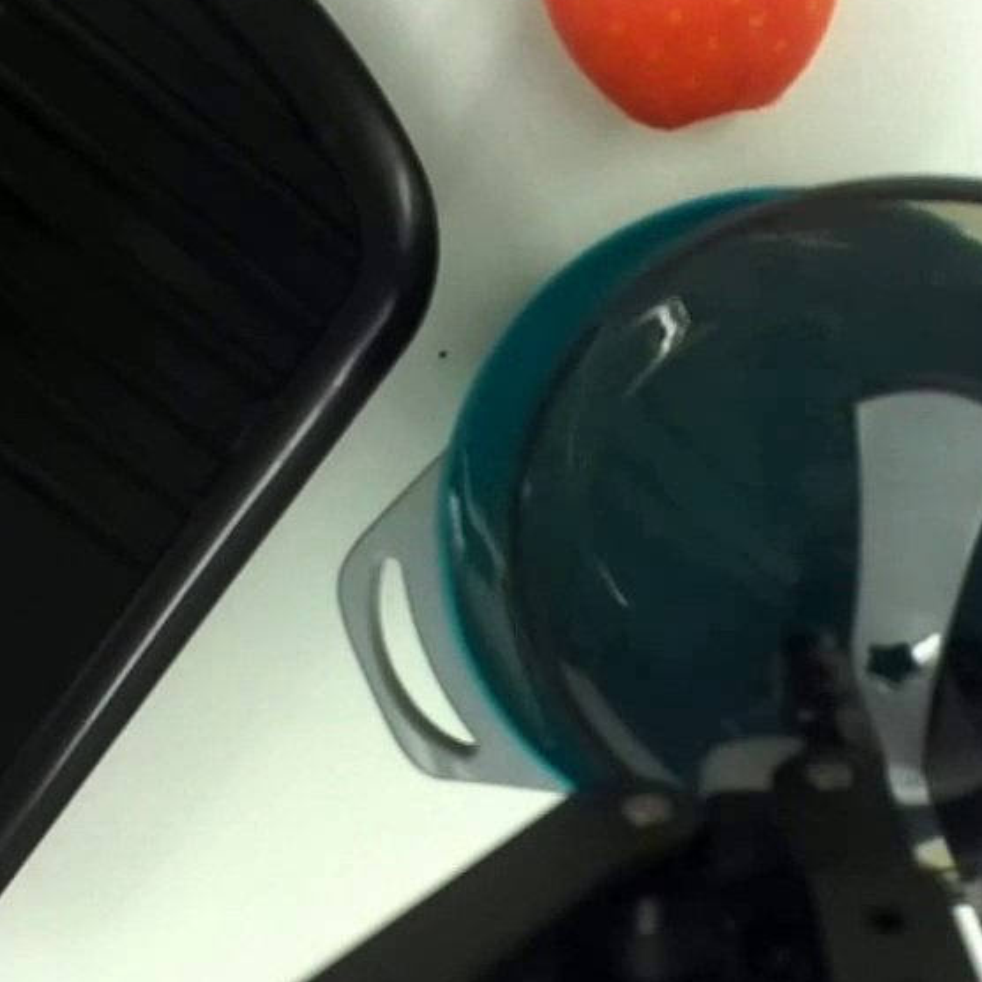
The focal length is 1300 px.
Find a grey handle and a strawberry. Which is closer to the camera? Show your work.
Grey handle: pixel (929, 467), depth ≈ 16.1 cm
Strawberry: pixel (689, 15), depth ≈ 22.2 cm
Comparison: 16.1 < 22.2
Answer: grey handle
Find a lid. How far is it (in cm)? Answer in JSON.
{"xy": [707, 449], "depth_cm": 16.5}
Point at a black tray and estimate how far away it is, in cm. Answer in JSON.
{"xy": [37, 271], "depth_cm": 28.7}
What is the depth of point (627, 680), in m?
0.178
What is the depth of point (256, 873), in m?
0.331
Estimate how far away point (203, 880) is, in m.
0.333
